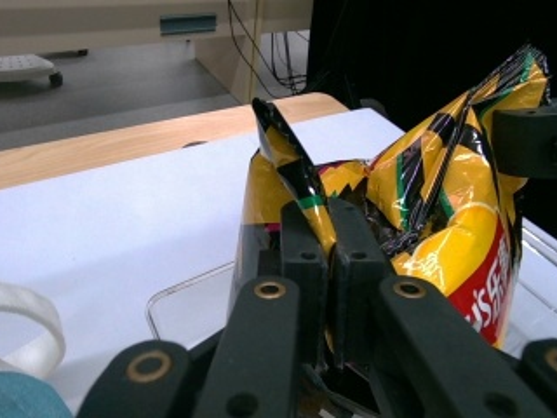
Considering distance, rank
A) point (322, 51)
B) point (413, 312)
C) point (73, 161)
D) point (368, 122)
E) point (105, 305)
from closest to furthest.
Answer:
point (413, 312), point (105, 305), point (73, 161), point (368, 122), point (322, 51)

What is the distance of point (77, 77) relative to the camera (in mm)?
1729

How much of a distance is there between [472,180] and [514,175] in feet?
0.063

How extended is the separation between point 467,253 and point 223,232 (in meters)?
0.246

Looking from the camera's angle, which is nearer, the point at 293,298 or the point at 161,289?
the point at 293,298

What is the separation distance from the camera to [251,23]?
57.62 inches

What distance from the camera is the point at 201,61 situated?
198.9 centimetres

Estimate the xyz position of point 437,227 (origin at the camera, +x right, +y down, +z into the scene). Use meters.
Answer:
(0.051, 0.006, 0.122)

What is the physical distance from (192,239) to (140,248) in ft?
0.139

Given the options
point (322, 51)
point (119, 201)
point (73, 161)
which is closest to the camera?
point (119, 201)

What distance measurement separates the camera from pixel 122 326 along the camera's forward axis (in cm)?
25.8

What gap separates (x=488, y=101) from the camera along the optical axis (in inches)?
5.30

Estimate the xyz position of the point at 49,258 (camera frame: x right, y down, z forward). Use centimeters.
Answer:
(-17.7, 3.8, 29.1)

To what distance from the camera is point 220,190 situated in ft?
1.226

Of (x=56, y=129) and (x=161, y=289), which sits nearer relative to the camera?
(x=161, y=289)

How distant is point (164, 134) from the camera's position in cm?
46.2

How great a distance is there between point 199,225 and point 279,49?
1.553m

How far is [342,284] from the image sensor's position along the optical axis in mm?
79

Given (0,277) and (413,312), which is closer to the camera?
(413,312)

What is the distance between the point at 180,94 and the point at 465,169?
1.756 meters

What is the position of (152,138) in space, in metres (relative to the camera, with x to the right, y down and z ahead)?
(-0.151, -0.085, 0.453)

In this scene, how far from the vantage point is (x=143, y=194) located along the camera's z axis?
357 millimetres

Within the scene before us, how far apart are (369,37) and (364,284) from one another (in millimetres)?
1398
